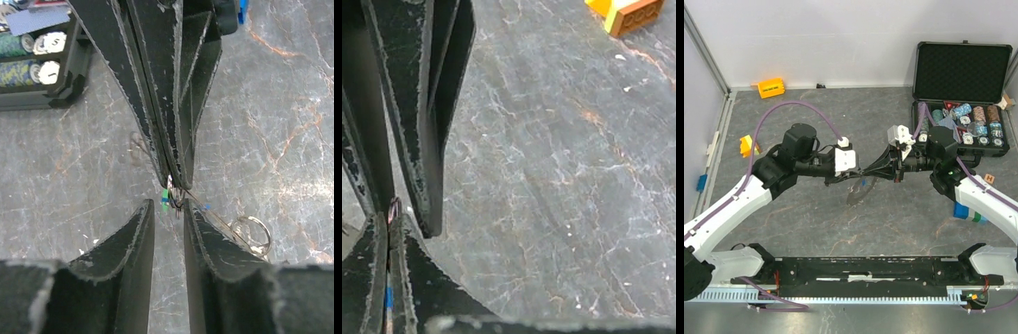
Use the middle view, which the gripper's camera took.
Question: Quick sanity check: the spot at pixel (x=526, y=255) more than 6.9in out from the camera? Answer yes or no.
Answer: Yes

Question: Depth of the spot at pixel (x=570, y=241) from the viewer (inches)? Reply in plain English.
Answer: In camera coordinates, the spot at pixel (x=570, y=241) has a depth of 17.1in.

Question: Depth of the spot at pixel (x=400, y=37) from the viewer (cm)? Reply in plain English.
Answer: Measured from the camera, the spot at pixel (x=400, y=37) is 12.3cm away.

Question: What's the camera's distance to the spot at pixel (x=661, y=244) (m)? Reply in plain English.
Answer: The spot at pixel (x=661, y=244) appears at a camera distance of 0.444m.

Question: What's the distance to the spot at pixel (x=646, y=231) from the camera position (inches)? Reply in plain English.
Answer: The distance between the lens and the spot at pixel (x=646, y=231) is 17.7in.

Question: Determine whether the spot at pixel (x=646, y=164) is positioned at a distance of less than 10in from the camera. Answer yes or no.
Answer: No

